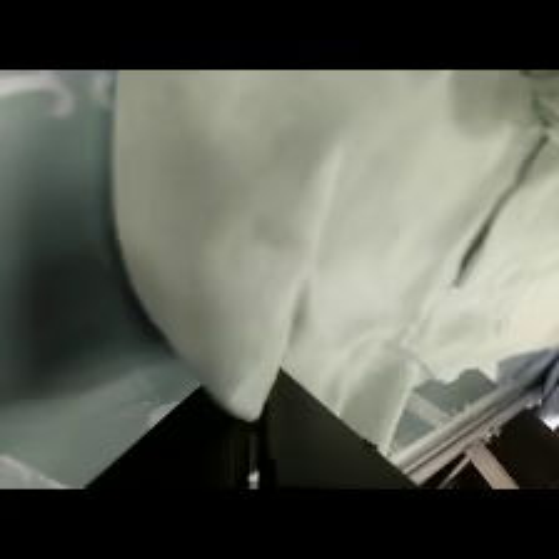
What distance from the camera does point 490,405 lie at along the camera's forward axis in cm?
61.7

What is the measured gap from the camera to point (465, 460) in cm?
66.0

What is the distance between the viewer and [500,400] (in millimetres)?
645

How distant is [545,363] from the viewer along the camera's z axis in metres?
0.710

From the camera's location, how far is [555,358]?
742mm

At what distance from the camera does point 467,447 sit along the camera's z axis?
0.642m

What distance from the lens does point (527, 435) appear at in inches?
26.51
